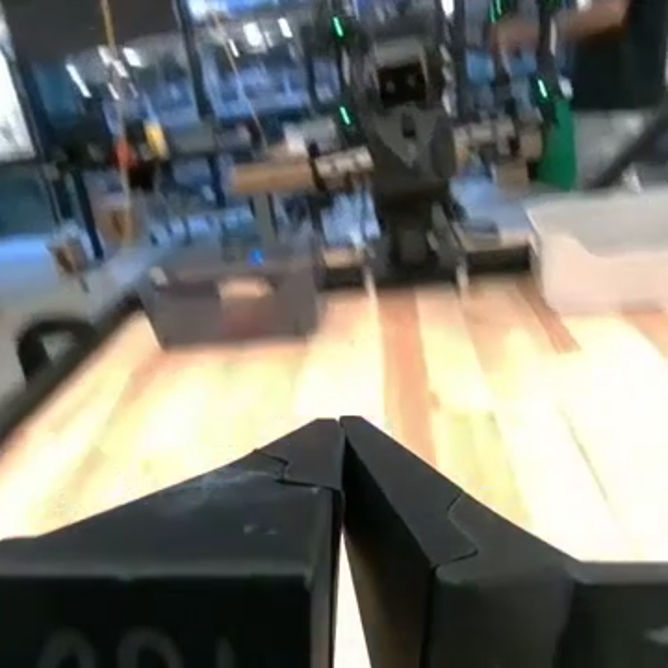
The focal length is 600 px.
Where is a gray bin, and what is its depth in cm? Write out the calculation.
Pixel: (225, 294)
Opposite edges: (142, 300), (318, 286)
Size in the image = sqrt((318 - 142)**2 + (300 - 286)**2) = 177 px
Actual size ~ 18.9 cm
Depth = focal length * actual size / size in the image = 600 * 18.9 / 177 = 64.1 cm
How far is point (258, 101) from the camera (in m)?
4.11
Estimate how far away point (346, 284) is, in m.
0.75
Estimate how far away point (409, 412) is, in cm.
46.4
